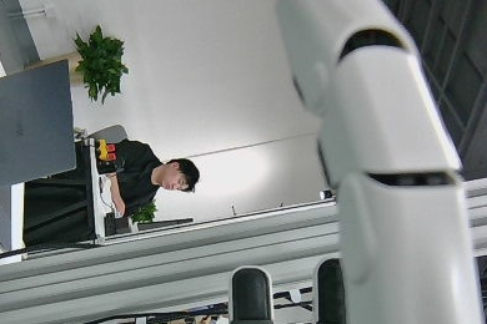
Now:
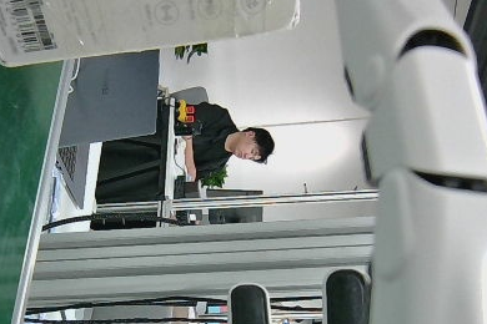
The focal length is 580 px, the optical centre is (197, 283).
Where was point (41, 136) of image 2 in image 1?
out of view
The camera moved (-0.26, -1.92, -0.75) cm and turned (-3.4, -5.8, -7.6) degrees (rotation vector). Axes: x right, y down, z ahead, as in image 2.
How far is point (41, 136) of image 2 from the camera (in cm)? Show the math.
In image 1: out of view, so can't triangulate
Depth by eye ≈ 37.9 cm
